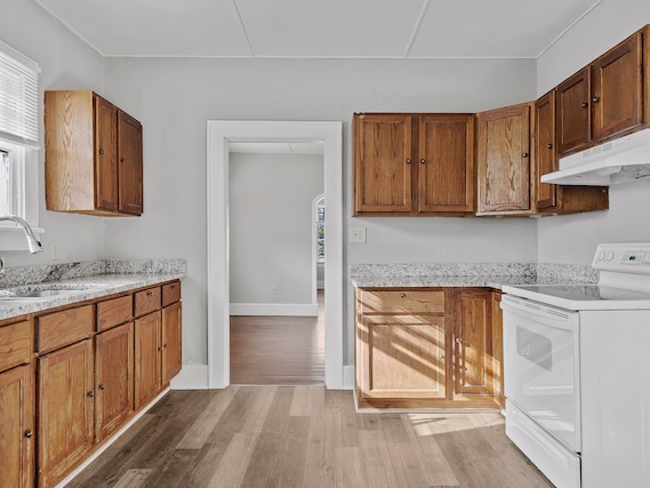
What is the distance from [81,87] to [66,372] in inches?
82.6

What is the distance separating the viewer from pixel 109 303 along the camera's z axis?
2.43 meters

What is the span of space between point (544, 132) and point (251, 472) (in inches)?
102

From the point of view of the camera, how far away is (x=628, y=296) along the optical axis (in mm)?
1993

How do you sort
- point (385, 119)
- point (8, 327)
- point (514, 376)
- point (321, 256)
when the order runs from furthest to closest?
point (321, 256), point (385, 119), point (514, 376), point (8, 327)

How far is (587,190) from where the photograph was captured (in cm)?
269

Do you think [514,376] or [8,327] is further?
[514,376]

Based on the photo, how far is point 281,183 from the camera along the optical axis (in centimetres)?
694

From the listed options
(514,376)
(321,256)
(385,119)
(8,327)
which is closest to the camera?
(8,327)

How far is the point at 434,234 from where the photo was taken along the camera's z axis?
351 cm

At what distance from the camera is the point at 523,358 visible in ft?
7.58

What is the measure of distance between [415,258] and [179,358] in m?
1.95

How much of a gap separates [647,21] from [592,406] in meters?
1.95

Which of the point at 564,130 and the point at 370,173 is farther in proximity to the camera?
the point at 370,173

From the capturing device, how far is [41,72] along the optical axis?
2.78 meters

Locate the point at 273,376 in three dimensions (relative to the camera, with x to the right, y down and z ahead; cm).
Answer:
(-42, 109, 376)

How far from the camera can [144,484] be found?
213cm

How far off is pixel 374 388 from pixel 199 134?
227cm

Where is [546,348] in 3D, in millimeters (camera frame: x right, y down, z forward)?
(1024, 480, 2078)

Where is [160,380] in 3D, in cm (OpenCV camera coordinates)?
(-111, 92, 311)

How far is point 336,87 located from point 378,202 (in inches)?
40.0

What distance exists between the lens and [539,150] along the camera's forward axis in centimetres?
286

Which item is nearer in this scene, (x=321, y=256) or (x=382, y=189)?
(x=382, y=189)
